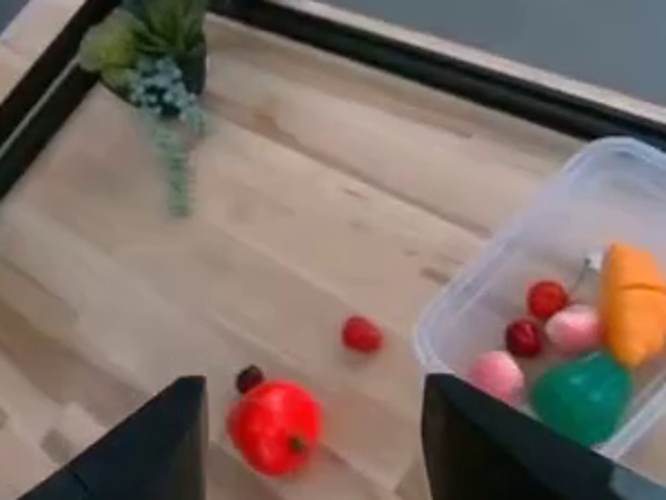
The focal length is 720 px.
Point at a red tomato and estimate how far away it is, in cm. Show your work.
Pixel: (274, 421)
Endpoints: (245, 458), (309, 394)
Size in the image = sqrt((309 - 245)^2 + (458 - 394)^2) = 91 px
Physical size: about 5.7 cm
Distance = focal length * physical size / size in the image = 720 * 5.7 / 91 = 45.1 cm
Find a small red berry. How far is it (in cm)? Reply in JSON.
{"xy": [362, 336], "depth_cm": 48.1}
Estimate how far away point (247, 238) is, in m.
0.574
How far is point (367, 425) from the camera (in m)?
0.474
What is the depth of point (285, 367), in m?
0.514
